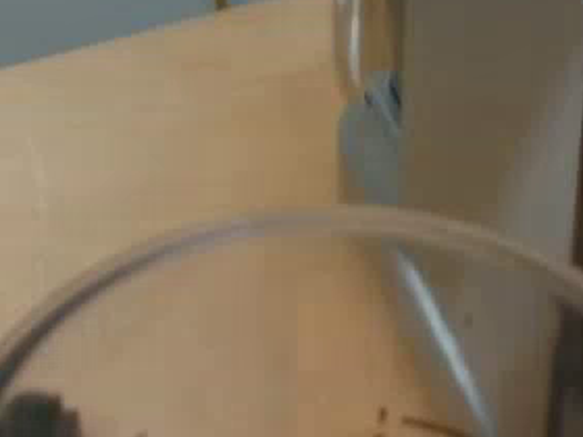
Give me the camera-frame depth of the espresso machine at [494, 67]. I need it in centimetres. 30.7 centimetres.
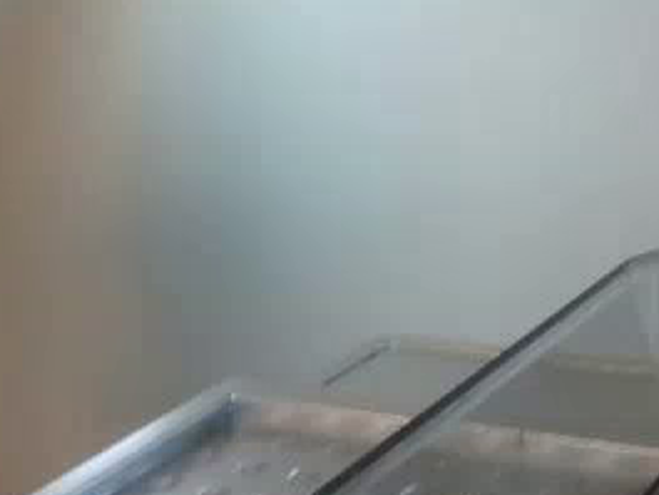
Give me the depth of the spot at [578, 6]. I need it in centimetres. 116.6 centimetres.
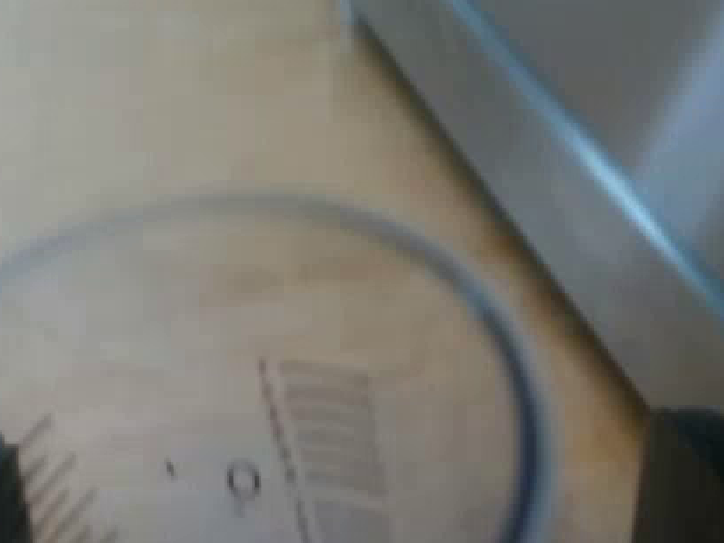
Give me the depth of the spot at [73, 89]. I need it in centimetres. 28.9 centimetres.
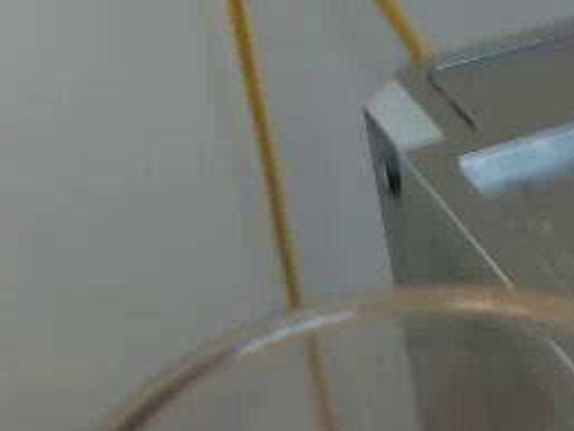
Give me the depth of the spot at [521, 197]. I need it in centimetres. 34.0 centimetres.
